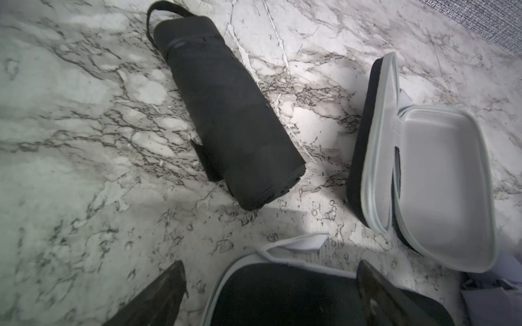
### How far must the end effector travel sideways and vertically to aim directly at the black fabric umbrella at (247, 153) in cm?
1.3cm to the left and 3.9cm up.

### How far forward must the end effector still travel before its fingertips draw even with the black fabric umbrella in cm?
5.2cm.

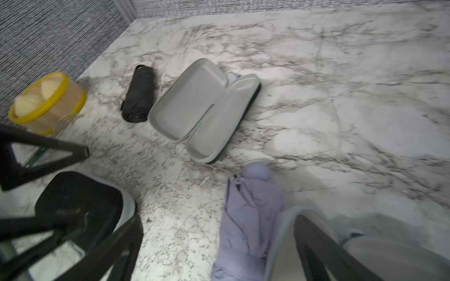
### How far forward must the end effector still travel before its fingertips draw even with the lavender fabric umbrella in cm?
7.7cm.

